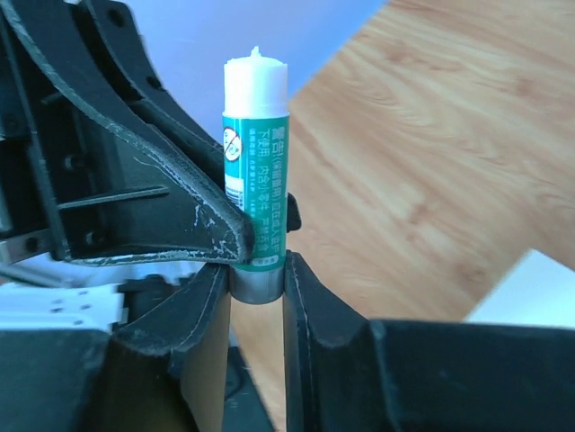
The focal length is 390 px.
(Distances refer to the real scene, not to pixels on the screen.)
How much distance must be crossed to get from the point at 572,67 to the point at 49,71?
509mm

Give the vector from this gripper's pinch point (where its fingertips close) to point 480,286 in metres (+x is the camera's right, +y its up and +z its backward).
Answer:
(0.207, -0.052, -0.246)

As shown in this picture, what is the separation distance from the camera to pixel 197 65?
24.02 inches

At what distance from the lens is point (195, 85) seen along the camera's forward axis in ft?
2.06

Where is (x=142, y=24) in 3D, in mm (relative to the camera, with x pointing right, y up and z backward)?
(-210, 276, -537)

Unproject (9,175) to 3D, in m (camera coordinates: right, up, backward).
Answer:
(-0.105, 0.015, -0.136)

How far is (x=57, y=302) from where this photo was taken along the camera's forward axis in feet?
1.32

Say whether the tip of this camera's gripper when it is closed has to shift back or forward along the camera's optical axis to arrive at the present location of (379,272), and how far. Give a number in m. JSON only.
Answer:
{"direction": "forward", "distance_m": 0.306}

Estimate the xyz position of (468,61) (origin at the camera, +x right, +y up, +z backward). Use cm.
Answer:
(23.0, 19.7, -50.7)

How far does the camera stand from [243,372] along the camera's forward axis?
1.603ft

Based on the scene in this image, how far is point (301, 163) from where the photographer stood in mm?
589

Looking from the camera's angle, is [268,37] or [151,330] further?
[268,37]

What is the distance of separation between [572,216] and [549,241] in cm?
3.1

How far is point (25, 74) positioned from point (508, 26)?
1.813 feet

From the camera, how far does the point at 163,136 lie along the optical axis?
128 mm

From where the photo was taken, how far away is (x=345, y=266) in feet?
1.57

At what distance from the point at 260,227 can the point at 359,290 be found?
1.191 ft

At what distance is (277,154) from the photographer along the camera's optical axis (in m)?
0.11

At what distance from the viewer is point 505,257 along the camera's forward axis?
0.39 m

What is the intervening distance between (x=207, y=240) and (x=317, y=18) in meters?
0.63

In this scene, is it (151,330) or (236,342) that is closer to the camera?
(151,330)

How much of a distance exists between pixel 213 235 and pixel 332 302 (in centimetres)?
4.7

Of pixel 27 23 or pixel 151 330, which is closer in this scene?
pixel 151 330

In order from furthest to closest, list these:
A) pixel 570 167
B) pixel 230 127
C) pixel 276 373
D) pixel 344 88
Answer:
pixel 344 88, pixel 276 373, pixel 570 167, pixel 230 127

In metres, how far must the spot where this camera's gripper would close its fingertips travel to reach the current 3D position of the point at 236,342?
0.40

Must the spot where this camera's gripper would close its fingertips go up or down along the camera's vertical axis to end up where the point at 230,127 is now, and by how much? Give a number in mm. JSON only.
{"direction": "up", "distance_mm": 42}

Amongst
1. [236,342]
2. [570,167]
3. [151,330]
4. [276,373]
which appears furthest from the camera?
[236,342]
